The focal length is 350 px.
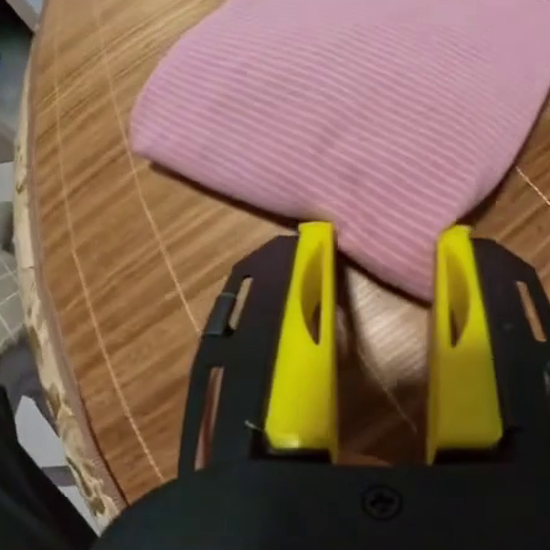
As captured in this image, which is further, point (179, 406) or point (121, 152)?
point (121, 152)

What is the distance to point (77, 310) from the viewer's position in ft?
0.845

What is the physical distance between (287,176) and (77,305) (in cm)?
19.3

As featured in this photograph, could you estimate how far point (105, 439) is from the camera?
227 millimetres

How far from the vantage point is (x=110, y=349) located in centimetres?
23.9

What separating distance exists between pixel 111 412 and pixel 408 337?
0.205 m

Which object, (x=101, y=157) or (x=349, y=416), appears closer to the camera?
(x=349, y=416)

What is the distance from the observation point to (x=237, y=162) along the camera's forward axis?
0.676 feet

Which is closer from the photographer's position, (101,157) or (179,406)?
(179,406)

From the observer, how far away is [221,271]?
222mm

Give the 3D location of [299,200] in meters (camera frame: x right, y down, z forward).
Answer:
(0.012, -0.041, 0.191)

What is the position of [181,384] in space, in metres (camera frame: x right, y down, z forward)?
(-0.060, 0.067, 0.216)

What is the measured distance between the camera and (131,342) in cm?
23.4

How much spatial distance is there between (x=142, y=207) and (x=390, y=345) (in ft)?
0.645

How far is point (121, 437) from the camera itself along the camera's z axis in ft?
0.732

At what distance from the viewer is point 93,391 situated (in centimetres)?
23.8

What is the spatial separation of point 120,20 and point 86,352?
0.364m

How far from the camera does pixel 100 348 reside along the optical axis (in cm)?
24.3

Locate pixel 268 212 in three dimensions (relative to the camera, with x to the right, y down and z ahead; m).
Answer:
(-0.005, -0.039, 0.219)

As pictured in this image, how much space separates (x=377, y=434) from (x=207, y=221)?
16.6 centimetres

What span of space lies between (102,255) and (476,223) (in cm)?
26.2
